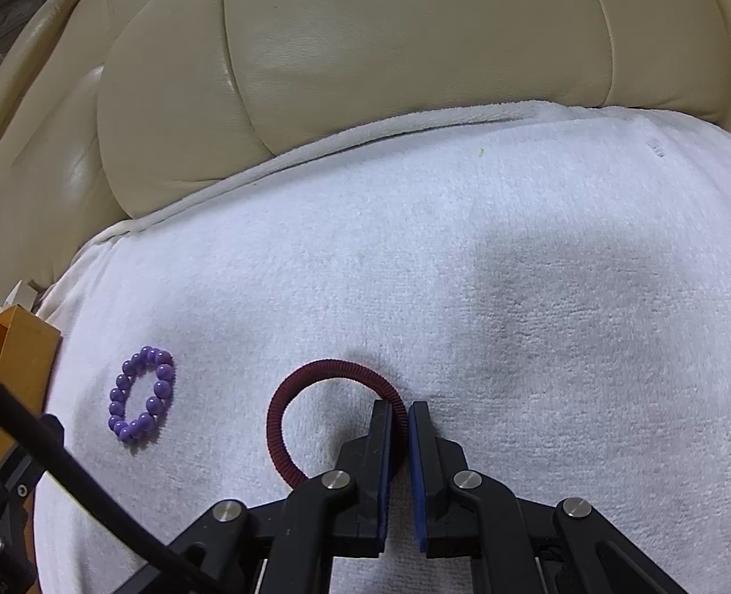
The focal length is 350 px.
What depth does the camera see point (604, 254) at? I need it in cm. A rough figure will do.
Its depth is about 12 cm.
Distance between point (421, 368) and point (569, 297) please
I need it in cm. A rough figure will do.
6 cm or so.
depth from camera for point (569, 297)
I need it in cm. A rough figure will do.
It's about 12 cm away.
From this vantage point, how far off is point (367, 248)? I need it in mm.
I'd say 164 mm.
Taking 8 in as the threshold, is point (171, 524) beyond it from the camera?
no
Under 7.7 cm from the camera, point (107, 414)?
no
